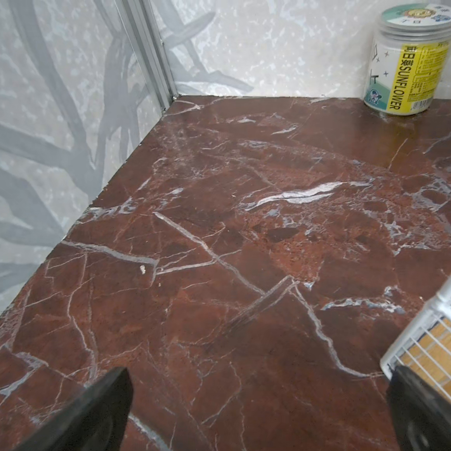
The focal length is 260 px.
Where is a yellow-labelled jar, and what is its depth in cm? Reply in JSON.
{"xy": [417, 28], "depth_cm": 26.0}
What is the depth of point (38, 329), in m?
0.196
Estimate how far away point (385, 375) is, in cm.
15.7
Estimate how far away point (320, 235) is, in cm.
22.4
